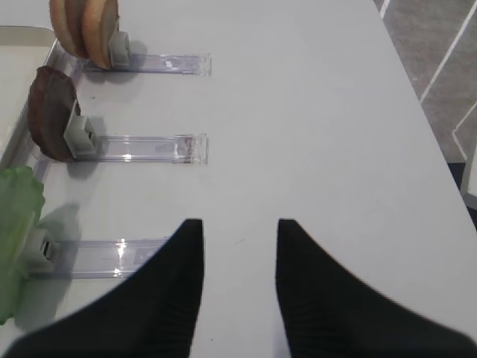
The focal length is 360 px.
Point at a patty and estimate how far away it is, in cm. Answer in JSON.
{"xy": [51, 112], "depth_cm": 29.3}
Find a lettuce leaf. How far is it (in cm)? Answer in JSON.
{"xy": [16, 224], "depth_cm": 24.3}
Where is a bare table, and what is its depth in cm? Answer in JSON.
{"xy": [313, 112], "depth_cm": 42.7}
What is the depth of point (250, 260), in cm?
30.3
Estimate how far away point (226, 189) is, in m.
0.345
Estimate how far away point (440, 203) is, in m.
0.364
